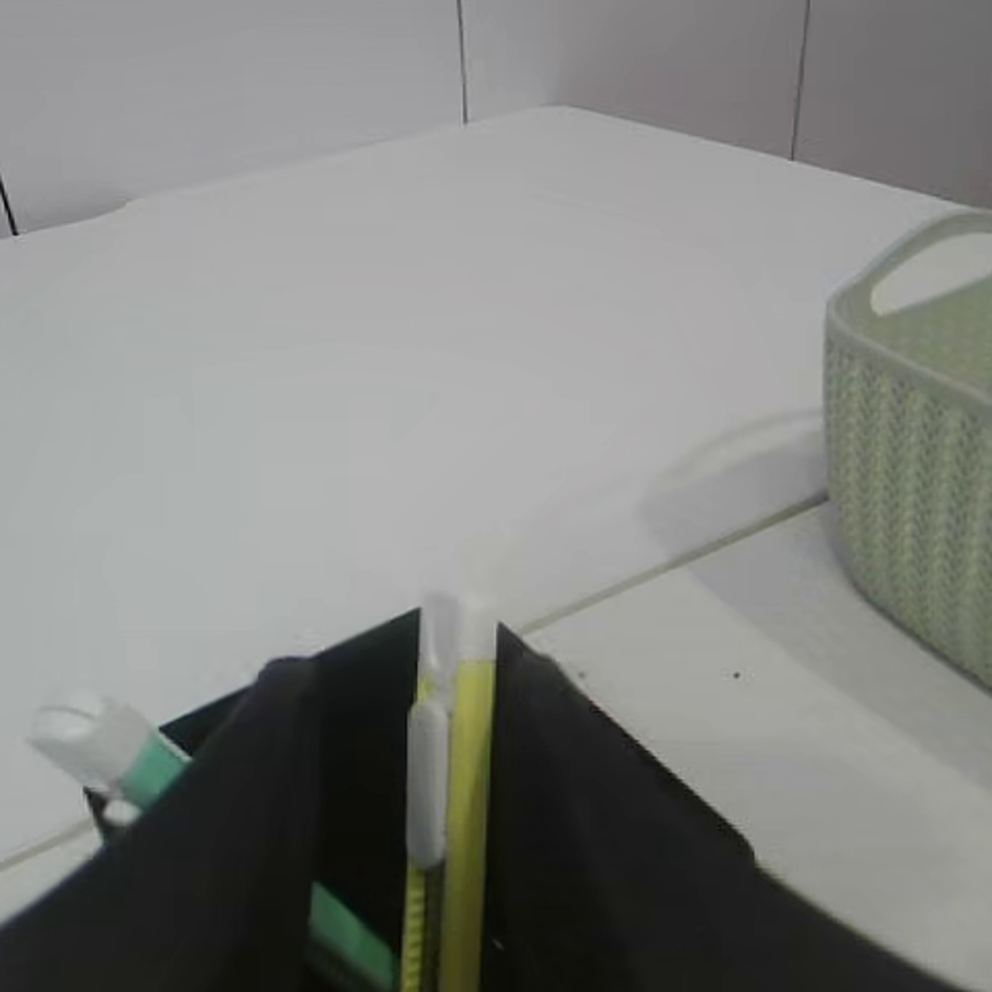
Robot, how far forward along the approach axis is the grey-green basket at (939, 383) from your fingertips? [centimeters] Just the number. 14.5
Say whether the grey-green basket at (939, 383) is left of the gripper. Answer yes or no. no
